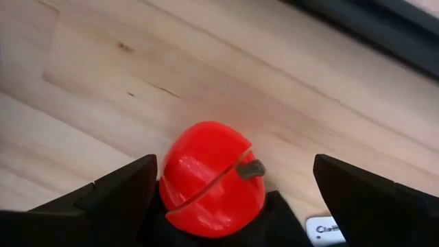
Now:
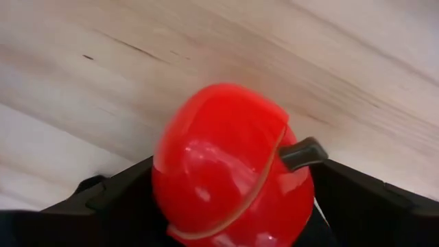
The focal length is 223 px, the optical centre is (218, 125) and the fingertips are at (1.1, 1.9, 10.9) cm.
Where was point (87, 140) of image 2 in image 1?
[123, 152]
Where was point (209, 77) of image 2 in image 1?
[213, 110]
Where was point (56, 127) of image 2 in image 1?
[102, 142]
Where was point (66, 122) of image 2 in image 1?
[109, 138]
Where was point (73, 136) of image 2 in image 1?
[113, 148]
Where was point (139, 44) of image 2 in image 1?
[166, 87]
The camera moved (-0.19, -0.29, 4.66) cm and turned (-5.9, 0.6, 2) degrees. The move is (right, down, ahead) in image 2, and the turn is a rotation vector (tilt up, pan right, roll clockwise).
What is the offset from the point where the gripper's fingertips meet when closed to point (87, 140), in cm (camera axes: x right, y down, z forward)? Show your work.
Same point in image 1: (123, 152)
Lens distortion: small
Without the rotation = (123, 152) rotated by (5.9, -0.6, -2) degrees = (122, 132)
Disparity in x = 122 − 87 = 35 px
Pixels from centre = 122 − 218 = -96 px
Depth = (focal length × move right − pixels from centre × move ahead) ÷ disparity = (223 × (-0.19) − (-96) × 4.66) ÷ 35 = (-42.37 − (-447.36)) ÷ 35 = 404.99 ÷ 35 = 11.6 cm
Right of the camera = (x − centre x) × depth ÷ focal length = (87 − 218) × 11.6 ÷ 223 = -6.8 cm
Down from the camera = (y − centre y) × depth ÷ focal length = (140 − 125) × 11.6 ÷ 223 = 0.8 cm
Offset = (right, down, depth) − fingertips = (-6.8, 0.8, 11.6) − (1.1, 1.9, 10.9) = (-7.9, -1.1, 0.7) cm
Between the fingers? no
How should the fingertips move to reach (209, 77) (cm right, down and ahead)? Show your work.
Same point in image 1: (213, 110)
Lens distortion: small
Without the rotation = (213, 110) rotated by (5.9, -0.6, -2) degrees = (210, 87)
Disparity in y = 87 − 77 = 10 px
Pixels from centre = 87 − 125 = -38 px
Depth = (focal length × move down − pixels from centre × move ahead) ÷ disparity = (223 × (-0.29) − (-38) × 4.66) ÷ 10 = (-64.67 − (-177.08)) ÷ 10 = 112.41 ÷ 10 = 11.2 cm
Right of the camera = (x − centre x) × depth ÷ focal length = (209 − 218) × 11.2 ÷ 223 = -0.5 cm
Down from the camera = (y − centre y) × depth ÷ focal length = (77 − 125) × 11.2 ÷ 223 = -2.4 cm
Offset = (right, down, depth) − fingertips = (-0.5, -2.4, 11.2) − (1.1, 1.9, 10.9) = (-1.6, -4.3, 0.3) cm
Between the fingers? no
